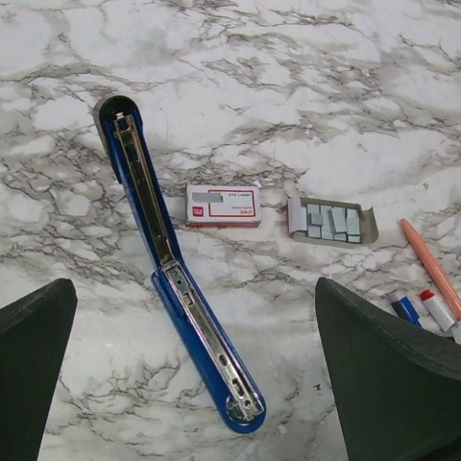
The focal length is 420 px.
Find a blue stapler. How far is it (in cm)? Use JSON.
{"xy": [118, 120], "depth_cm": 26.8}
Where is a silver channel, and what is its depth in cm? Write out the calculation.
Pixel: (245, 408)
Opposite edges: (115, 120), (250, 419)
Apparent size = sqrt((250 - 115)^2 + (419 - 120)^2) = 328 px
True size: about 24.0 cm
Distance = focal length * true size / apparent size = 420 * 24.0 / 328 = 30.7 cm
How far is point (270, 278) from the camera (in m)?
0.382
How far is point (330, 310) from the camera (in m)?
0.130
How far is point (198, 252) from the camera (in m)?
0.379
